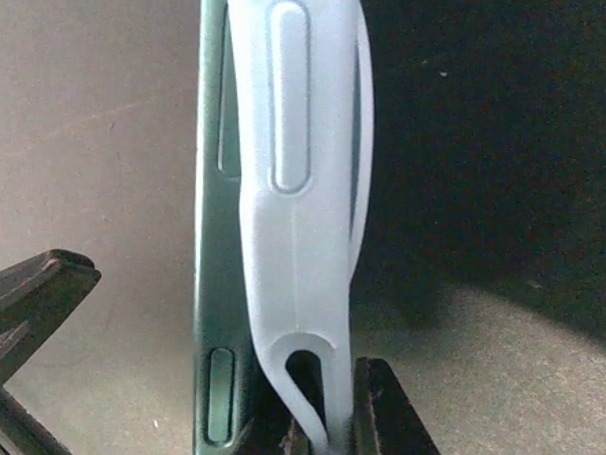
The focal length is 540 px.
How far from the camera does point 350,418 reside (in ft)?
0.246

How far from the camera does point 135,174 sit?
0.591 feet

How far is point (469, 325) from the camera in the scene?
0.115 metres

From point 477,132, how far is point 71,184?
0.163m

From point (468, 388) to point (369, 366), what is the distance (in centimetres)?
4.3

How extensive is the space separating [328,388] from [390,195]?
0.199 ft

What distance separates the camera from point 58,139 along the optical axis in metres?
0.207

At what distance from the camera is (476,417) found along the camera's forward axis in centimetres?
12.1

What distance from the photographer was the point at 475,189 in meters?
0.106

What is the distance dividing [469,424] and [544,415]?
0.018 m

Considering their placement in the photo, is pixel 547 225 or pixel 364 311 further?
pixel 364 311

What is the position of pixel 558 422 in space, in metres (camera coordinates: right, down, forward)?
(0.052, 0.039, 0.108)

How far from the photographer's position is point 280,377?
0.215ft

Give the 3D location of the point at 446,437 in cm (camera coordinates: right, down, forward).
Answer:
(3.4, 4.9, 12.7)

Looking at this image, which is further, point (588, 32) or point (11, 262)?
point (11, 262)

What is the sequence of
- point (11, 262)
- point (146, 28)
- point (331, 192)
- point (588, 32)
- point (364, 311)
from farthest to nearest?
point (11, 262) → point (146, 28) → point (364, 311) → point (588, 32) → point (331, 192)

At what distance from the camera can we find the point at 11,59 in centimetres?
21.5

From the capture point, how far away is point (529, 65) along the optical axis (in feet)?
0.306

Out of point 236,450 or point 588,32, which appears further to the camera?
point 588,32

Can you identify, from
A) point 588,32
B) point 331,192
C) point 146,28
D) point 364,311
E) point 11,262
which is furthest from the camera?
point 11,262

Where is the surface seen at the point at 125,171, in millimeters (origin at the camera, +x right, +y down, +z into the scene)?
(-60, -19, 183)

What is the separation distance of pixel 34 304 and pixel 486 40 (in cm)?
9.9

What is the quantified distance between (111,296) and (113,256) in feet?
0.061
